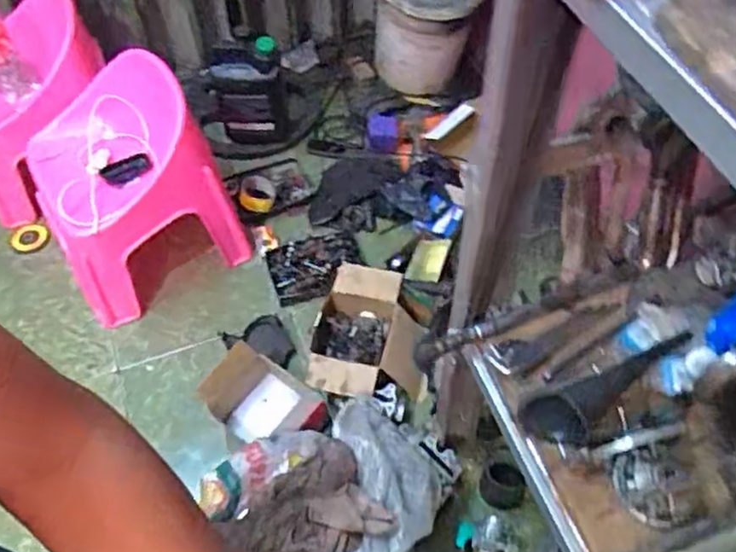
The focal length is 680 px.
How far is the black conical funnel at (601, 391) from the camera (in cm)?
89.5
